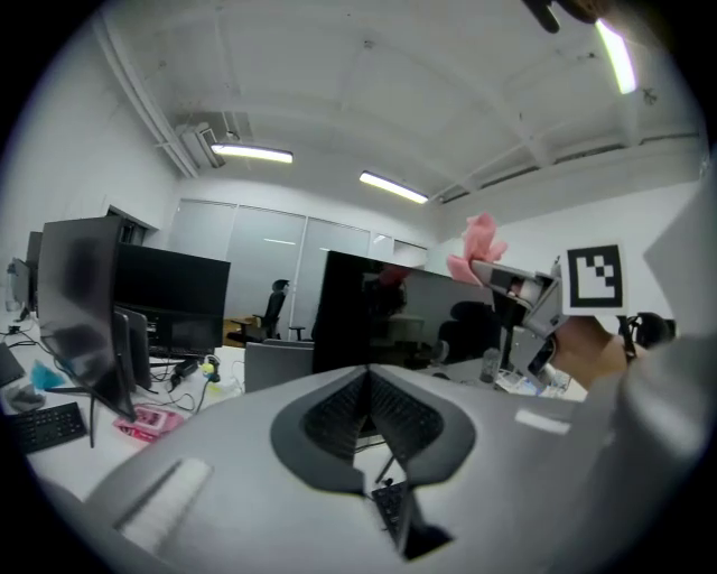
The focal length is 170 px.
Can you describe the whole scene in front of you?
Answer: I'm looking through a wide-angle lens at a white-walled office with desks, several dark monitors, keyboards and black office chairs. My gripper's jaws are in the lower middle of the view, and on the right another gripper with a black-and-white square marker is holding something pink and soft-looking. Long bright lights hang from the white ceiling, and there are glass-like panels along the back.
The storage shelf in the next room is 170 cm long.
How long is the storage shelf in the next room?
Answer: 170 cm
Check the photo: how much farther is the spot at (492,344) than the monitor located at (381,320)? Tell me briefly.
Answer: Estimated 0.13 m.
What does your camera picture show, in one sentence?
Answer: It shows a fisheye view of an office with dark monitors on white desks, with my gripper's jaws in front and another gripper holding a pink object on the right.
